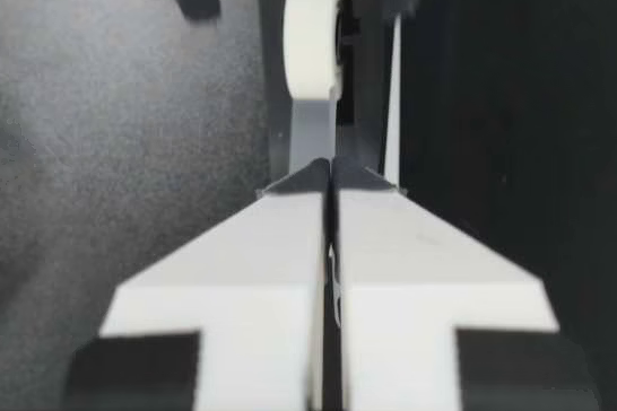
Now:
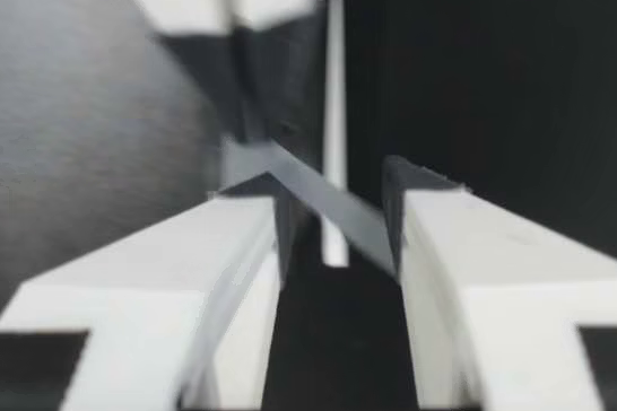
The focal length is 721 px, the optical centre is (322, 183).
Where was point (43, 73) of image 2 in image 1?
[113, 58]
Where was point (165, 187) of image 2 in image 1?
[225, 172]
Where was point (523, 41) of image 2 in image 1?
[580, 39]
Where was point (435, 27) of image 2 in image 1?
[494, 24]
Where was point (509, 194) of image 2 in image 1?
[560, 189]
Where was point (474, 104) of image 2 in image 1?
[529, 100]
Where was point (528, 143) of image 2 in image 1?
[581, 140]
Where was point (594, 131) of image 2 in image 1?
out of view
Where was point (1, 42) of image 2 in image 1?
[75, 27]
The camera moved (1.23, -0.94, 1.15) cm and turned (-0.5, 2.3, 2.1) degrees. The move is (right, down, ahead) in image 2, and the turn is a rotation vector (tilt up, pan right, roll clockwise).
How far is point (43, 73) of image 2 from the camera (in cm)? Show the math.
In image 1: (113, 58)
Lens distortion: small
Corrected for the turn = (113, 58) rotated by (0.5, -2.3, -2.1) degrees = (76, 58)
Shift in x = 76 - 43 = 33 px
Pixels from centre = 76 - 322 = -246 px
Depth = (focal length × move right - pixels from centre × move ahead) / shift = (721 × 1.23 - (-246) × 1.15) / 33 = (886.83 - (-282.9)) / 33 = 1169.73 / 33 = 35.4 cm
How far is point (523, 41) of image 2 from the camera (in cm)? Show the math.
In image 1: (580, 39)
Lens distortion: small
Corrected for the turn = (580, 39) rotated by (0.5, -2.3, -2.1) degrees = (543, 26)
Shift in x = 543 - 523 = 20 px
Pixels from centre = 543 - 322 = 221 px
Depth = (focal length × move right - pixels from centre × move ahead) / shift = (721 × 1.23 - 221 × 1.15) / 20 = (886.83 - 254.15) / 20 = 632.68 / 20 = 31.6 cm
